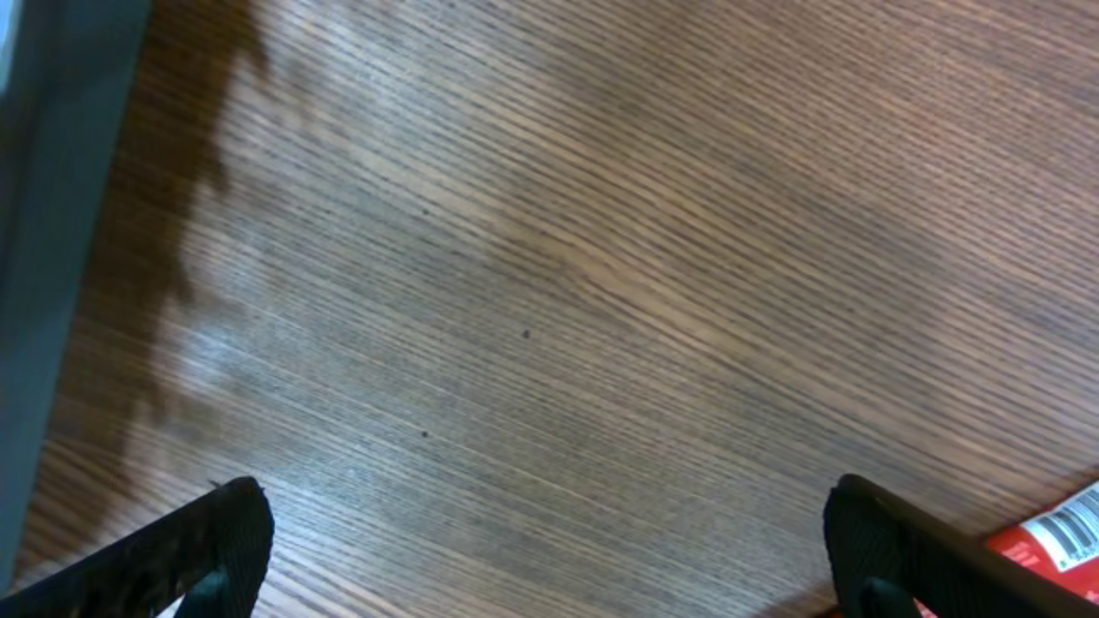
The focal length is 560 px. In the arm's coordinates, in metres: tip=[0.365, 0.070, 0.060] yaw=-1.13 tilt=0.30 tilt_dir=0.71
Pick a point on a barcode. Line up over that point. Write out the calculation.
Barcode: pixel (1062, 529)
Where the gripper would land: (569, 383)
Offset right in the picture: about 0.140 m
Offset up in the picture: about -0.037 m
Picture right, in the arm's axes = (cos(yaw), sin(yaw)) = (cos(-1.13), sin(-1.13)) = (0.427, -0.904)
Picture up, in the arm's axes = (-sin(yaw), cos(yaw)) = (0.904, 0.427)
Move = offset right * picture right + offset up * picture up = 0.140 * (0.427, -0.904) + (-0.037) * (0.904, 0.427) = (0.026, -0.142) m
Goal = tip + move = (0.365, 0.070) + (0.026, -0.142) = (0.391, -0.072) m
Distance to move = sqrt(0.026^2 + (-0.142)^2) = 0.144 m
Lined up already (within 0.02 m)? 0.144 >= 0.02, so no
